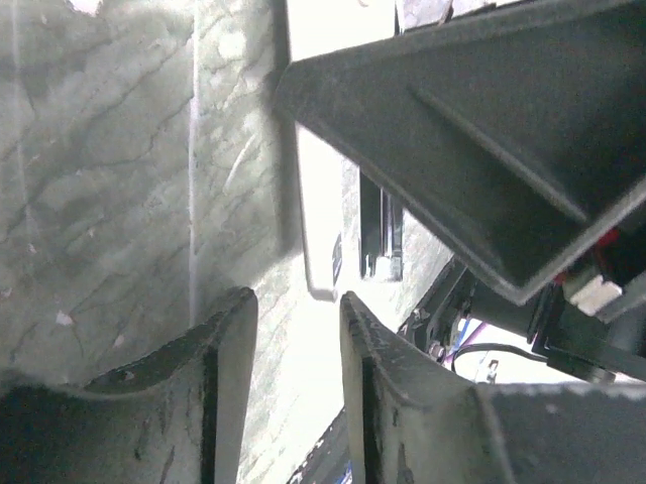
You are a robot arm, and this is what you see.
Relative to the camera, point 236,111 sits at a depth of 123 millimetres.
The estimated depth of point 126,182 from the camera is 102 millimetres.
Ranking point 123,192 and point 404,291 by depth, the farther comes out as point 404,291.
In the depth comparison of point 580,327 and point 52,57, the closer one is point 52,57.
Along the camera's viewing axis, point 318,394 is 224 millimetres out.
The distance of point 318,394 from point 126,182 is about 160 millimetres.
